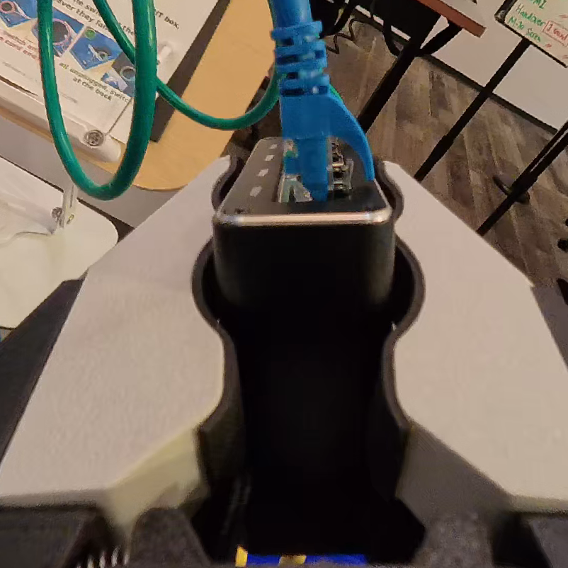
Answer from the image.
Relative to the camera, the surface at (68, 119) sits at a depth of 37.7 cm.
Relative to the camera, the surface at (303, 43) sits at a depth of 9.3 cm.
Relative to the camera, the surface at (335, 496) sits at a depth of 10.0 cm.
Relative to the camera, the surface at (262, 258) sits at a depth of 8.8 cm.
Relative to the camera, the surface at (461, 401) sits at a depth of 7.5 cm.
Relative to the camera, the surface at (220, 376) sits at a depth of 7.9 cm.
